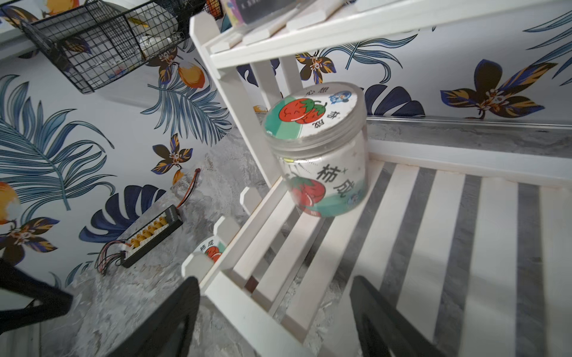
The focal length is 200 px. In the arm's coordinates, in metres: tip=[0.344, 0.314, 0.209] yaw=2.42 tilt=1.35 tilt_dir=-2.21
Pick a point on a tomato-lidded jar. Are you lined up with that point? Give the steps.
Tomato-lidded jar: pixel (314, 124)
Spot straight below the gripper: (310, 330)
Gap right in the image ~ 0.035 m
Gap up in the image ~ 0.092 m
Image right, in the arm's axes = (cos(yaw), sin(yaw)) = (cos(2.42), sin(2.42)) = (-0.751, 0.661)
Image up, in the arm's axes = (-sin(yaw), cos(yaw)) = (-0.661, -0.751)
Move = gap right * image right + gap up * image up = 0.035 * (-0.751, 0.661) + 0.092 * (-0.661, -0.751) = (-0.087, -0.046) m
Goal = tip + move = (0.344, 0.314) + (-0.087, -0.046) = (0.257, 0.268) m
Length of the move = sqrt((-0.087)**2 + (-0.046)**2) = 0.098 m
Lined up (within 0.02 m)? 0.098 >= 0.02, so no
